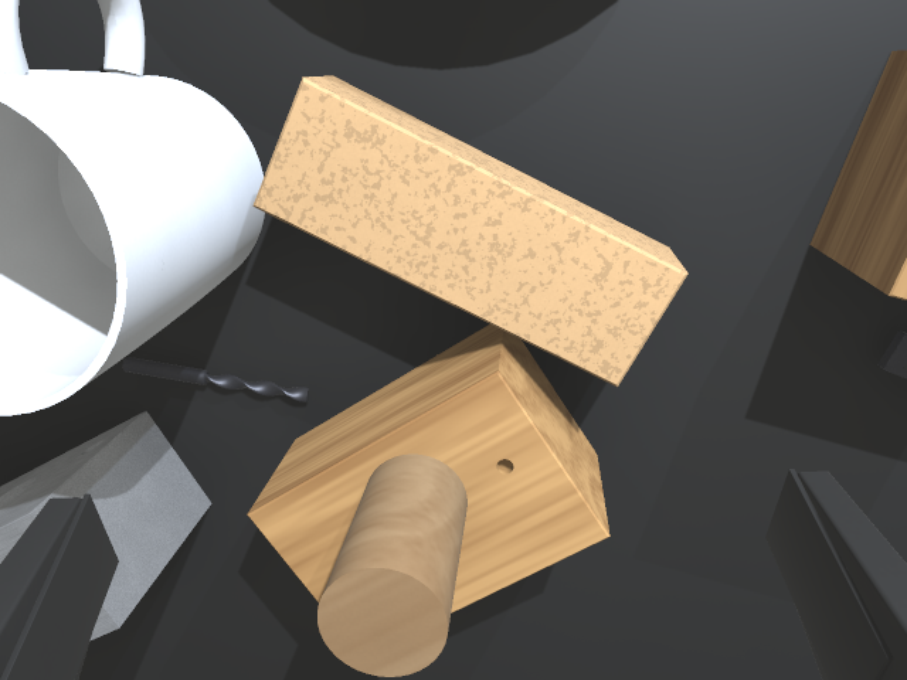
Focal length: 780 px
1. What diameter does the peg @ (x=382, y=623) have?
0.028 metres
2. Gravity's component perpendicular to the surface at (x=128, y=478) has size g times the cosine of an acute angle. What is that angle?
90 degrees
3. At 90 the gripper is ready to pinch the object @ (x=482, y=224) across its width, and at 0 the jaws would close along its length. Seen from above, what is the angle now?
27 degrees
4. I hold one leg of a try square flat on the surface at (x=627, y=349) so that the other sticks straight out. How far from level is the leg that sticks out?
89 degrees
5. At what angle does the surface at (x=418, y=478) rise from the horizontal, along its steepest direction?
90 degrees
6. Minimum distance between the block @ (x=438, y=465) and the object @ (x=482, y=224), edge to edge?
0.005 metres
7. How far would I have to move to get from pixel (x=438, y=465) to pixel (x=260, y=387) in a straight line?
0.080 metres
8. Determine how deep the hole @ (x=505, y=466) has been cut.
0.003 metres
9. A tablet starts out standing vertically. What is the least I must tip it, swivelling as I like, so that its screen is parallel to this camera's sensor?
70 degrees
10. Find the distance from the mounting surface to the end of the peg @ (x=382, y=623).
0.051 metres
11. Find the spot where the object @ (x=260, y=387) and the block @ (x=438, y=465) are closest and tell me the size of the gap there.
0.010 metres
